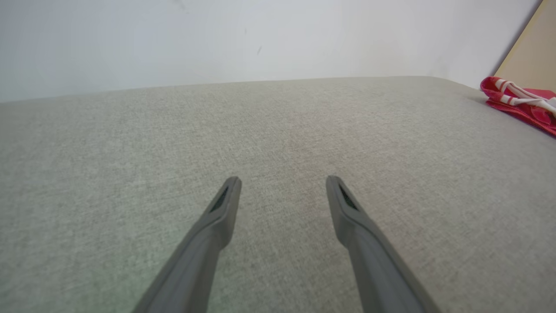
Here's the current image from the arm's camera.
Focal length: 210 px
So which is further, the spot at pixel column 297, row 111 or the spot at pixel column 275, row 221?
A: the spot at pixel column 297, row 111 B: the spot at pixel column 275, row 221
A
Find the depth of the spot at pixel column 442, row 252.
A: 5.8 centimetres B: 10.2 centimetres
B
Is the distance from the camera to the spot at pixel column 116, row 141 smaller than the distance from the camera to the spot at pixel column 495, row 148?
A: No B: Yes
B
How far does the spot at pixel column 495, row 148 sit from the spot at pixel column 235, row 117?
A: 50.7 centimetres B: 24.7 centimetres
B
